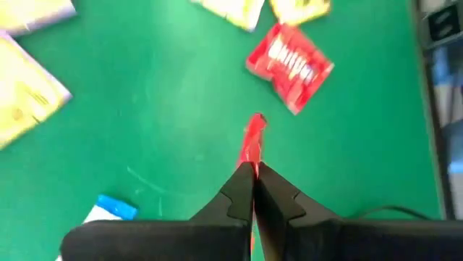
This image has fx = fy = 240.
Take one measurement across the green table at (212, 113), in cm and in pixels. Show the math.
Actual size: about 45.2 cm
Endpoints: (25, 134), (423, 90)
Apparent size = sqrt((423 - 25)^2 + (134 - 90)^2) = 400 px
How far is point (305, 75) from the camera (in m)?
0.262
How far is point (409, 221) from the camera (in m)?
0.035
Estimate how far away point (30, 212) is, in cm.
19.2
